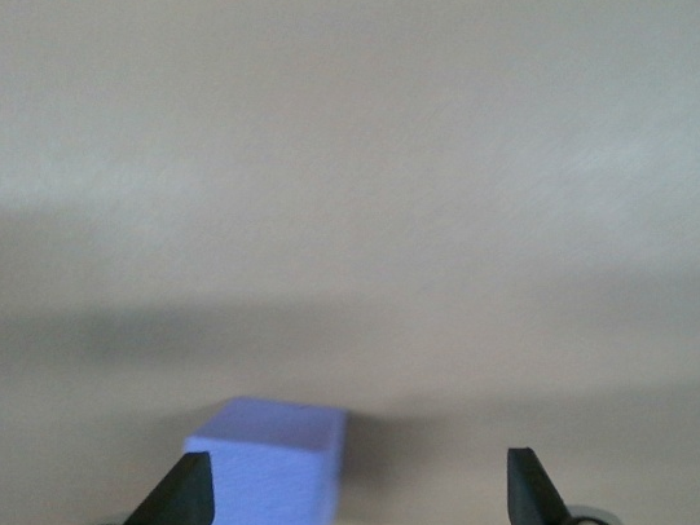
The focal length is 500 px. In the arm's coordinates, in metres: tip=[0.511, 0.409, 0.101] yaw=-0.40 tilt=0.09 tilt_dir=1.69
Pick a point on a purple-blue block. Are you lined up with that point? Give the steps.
Purple-blue block: at (276, 451)
Spot straight below the gripper: (381, 378)
Error right in the picture ≈ -0.039 m
Error up in the picture ≈ -0.015 m
Picture right, in the arm's axes = (cos(yaw), sin(yaw)) = (cos(-0.40), sin(-0.40)) = (0.921, -0.389)
Picture up, in the arm's axes = (-sin(yaw), cos(yaw)) = (0.389, 0.921)
Move = error right · picture right + error up · picture up = -0.039 · (0.921, -0.389) + (-0.015) · (0.389, 0.921) = (-0.042, 0.001) m
New position = tip + move = (0.511, 0.409) + (-0.042, 0.001) = (0.469, 0.410) m
Distance to move = √((-0.042)² + 0.001²) = 0.042 m
Lined up (within 0.02 m)? 0.042 ≥ 0.02, so no
